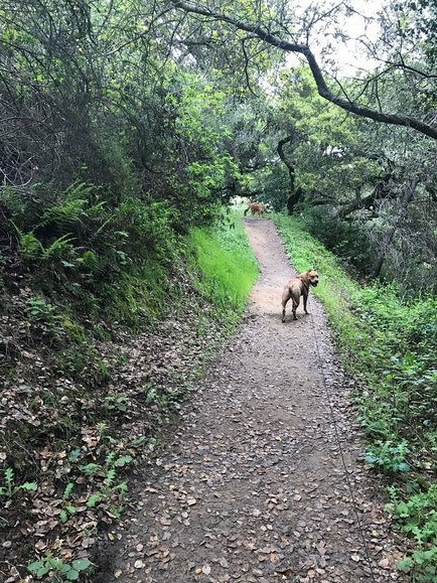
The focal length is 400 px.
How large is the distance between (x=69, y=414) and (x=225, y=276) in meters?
7.50

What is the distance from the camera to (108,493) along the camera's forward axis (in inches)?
156

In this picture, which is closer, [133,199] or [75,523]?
[75,523]

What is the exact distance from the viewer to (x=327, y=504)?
13.6ft

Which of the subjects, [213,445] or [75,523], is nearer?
[75,523]

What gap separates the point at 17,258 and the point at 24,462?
122 inches

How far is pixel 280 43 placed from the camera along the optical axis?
687 cm

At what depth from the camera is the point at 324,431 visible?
5495 mm

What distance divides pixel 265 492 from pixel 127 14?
7.39 meters

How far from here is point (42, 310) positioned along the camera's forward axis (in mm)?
5381

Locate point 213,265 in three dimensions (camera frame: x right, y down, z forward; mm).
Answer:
(-133, -769, 11664)

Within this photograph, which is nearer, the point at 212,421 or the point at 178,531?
the point at 178,531

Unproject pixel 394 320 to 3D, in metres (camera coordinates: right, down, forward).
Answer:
(4.24, 0.71, 9.53)

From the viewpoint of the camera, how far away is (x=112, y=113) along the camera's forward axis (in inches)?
281

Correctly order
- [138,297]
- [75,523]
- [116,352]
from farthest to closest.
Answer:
1. [138,297]
2. [116,352]
3. [75,523]

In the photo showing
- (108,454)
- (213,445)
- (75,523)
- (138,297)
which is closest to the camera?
(75,523)

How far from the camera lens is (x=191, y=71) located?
10.5 metres

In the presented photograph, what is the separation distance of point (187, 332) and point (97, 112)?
441 centimetres

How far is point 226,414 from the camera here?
5909mm

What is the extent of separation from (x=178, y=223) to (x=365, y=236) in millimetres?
13934

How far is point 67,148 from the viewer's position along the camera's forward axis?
696cm

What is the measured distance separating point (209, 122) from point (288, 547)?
11.8 m

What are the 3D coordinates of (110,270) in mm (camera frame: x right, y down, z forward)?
(-2002, -390, 7346)
